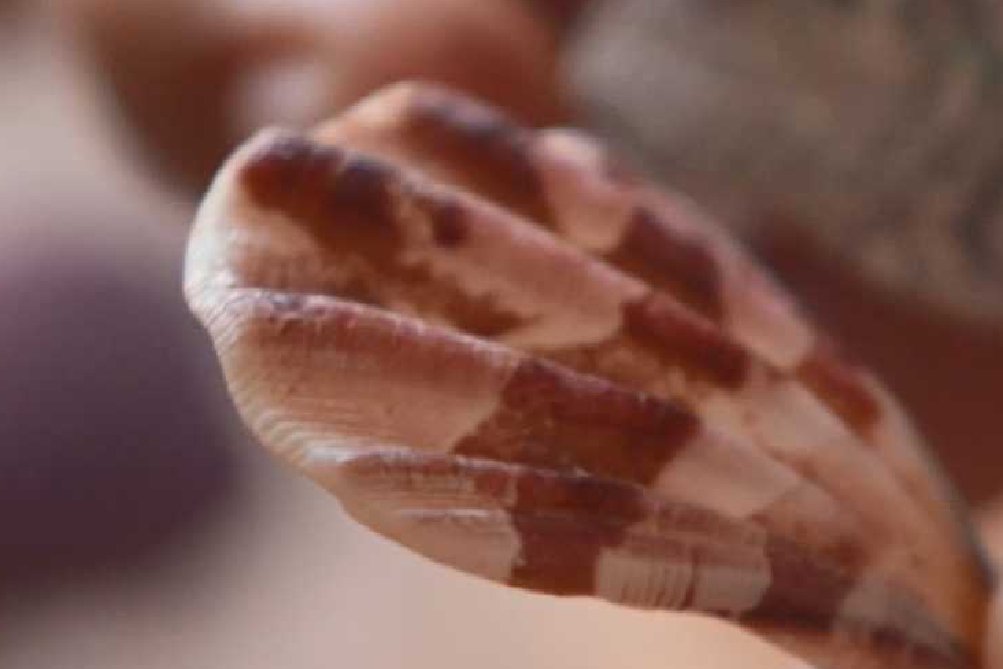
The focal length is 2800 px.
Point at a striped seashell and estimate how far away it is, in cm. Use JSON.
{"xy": [574, 388], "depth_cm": 9.1}
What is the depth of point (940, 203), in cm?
12.1
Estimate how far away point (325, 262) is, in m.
0.091
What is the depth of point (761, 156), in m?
0.120
